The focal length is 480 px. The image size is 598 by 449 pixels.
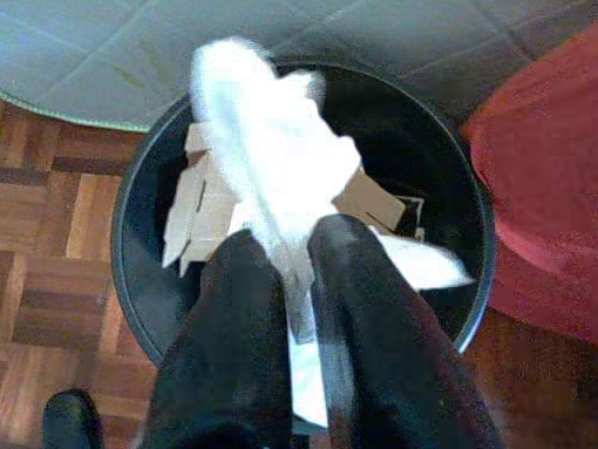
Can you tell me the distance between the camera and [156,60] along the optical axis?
49.4cm

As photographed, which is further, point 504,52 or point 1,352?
point 1,352

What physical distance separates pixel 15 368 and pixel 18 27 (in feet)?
1.54

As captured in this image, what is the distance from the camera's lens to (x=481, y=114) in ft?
1.13

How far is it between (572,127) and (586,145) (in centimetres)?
1.2

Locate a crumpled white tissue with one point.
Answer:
(265, 152)

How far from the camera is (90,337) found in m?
0.67

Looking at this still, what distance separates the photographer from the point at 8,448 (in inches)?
25.75

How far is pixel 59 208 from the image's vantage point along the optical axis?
2.307 ft

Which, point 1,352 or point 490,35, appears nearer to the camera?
point 490,35

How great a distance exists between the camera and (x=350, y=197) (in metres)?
0.48

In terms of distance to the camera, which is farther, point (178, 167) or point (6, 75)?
point (6, 75)

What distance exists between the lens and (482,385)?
65.9 centimetres

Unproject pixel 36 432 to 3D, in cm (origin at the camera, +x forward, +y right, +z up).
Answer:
(65.4, -36.1, -28.5)

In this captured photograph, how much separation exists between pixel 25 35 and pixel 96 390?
46.6 cm

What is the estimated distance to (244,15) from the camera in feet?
1.32

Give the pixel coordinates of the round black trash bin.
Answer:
[382,124]

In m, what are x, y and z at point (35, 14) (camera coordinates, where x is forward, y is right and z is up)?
(0.425, -0.243, 0.194)

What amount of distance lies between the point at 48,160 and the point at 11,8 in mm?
335
